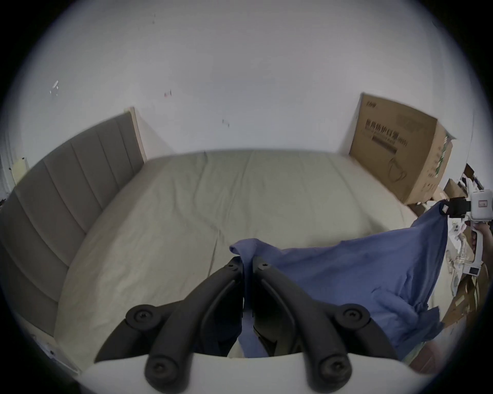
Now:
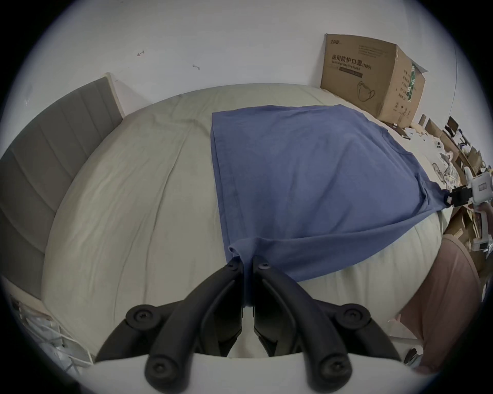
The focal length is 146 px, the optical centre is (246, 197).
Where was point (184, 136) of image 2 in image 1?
[207, 257]
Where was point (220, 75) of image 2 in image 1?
[249, 136]
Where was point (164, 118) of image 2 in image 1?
[185, 201]
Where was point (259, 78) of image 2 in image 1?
[289, 143]
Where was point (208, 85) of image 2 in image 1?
[235, 145]
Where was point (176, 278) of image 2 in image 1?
out of view
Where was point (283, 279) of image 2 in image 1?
on the gripper
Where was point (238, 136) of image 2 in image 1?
hidden
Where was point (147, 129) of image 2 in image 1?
[166, 213]
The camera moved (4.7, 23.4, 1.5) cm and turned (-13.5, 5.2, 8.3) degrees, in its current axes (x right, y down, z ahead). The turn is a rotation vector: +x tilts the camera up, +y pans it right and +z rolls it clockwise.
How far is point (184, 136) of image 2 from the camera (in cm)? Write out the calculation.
Match in image 1: (207, 257)
Lens distortion: too large to triangulate
Depth ≈ 32.3 cm
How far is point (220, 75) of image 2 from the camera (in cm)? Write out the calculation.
Match in image 1: (249, 136)
Lens distortion: too large to triangulate
Depth ≈ 71.7 cm
